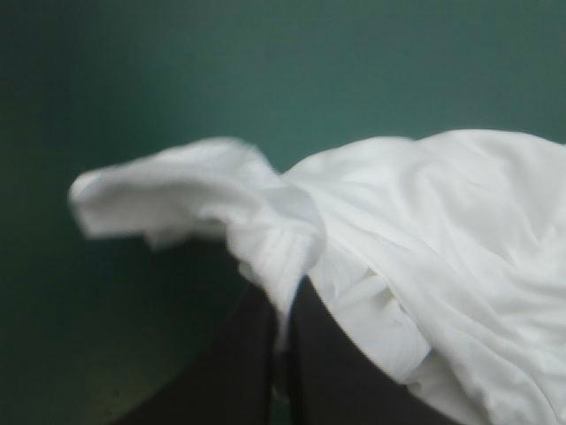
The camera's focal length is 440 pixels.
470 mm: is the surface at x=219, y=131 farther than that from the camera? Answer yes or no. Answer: no
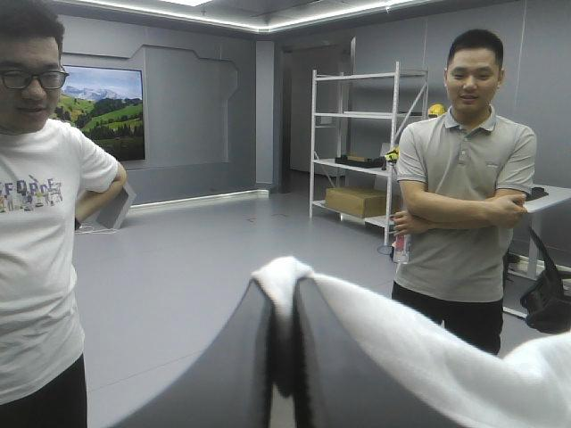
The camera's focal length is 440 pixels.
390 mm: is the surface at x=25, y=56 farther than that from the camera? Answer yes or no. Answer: yes
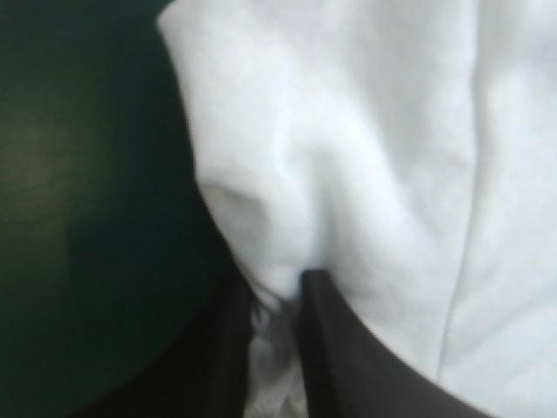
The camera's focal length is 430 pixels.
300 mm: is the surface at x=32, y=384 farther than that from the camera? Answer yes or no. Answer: no
